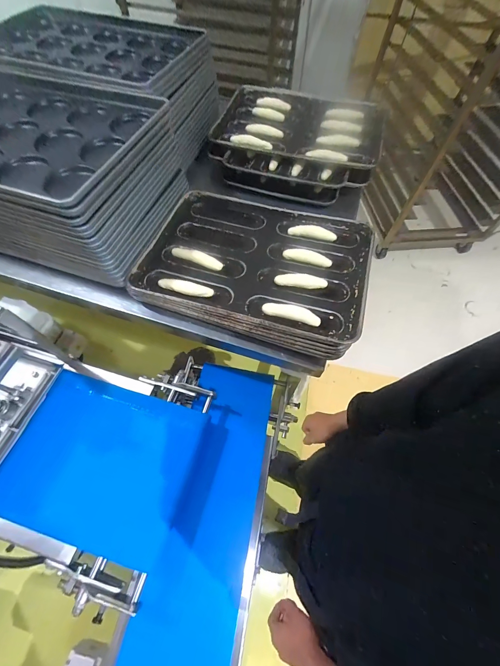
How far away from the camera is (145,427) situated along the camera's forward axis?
2.173 ft

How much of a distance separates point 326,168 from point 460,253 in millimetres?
1760

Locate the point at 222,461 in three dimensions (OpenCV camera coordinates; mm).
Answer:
(-69, 319, 709)

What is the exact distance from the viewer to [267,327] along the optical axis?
601 millimetres

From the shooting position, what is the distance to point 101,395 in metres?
0.674

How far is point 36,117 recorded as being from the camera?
0.710 m

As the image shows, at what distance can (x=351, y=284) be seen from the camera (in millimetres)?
668

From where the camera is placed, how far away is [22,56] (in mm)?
857

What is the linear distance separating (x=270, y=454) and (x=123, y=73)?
3.613 ft

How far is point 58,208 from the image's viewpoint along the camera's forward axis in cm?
52.6

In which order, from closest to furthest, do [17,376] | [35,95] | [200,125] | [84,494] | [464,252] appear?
[84,494]
[17,376]
[35,95]
[200,125]
[464,252]

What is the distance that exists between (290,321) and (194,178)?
26.25 inches

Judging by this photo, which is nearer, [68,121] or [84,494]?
[84,494]

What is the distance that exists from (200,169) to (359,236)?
1.881ft

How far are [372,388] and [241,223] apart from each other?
1.200 meters

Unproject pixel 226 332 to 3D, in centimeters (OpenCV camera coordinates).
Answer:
(-5.5, -0.2, 67.4)

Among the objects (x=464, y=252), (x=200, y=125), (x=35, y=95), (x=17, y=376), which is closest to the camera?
(x=17, y=376)

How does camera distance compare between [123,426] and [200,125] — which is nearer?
[123,426]

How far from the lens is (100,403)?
0.666 m

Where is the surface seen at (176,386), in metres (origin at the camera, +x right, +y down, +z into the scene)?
(-0.183, 0.134, 0.711)

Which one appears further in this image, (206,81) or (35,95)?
(206,81)

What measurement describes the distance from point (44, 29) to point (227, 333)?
4.298ft

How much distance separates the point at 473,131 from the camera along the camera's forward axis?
1.788m
